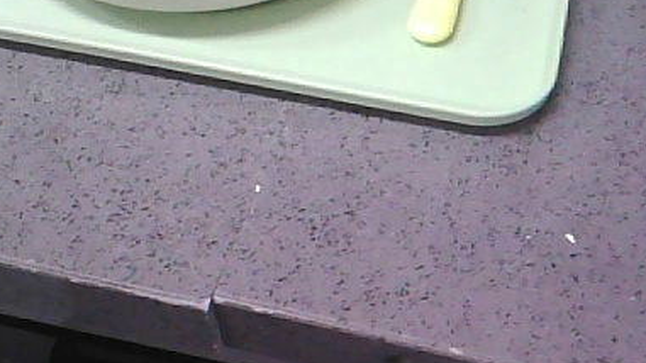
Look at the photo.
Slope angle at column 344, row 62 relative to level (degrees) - 0°
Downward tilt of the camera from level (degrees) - 51°
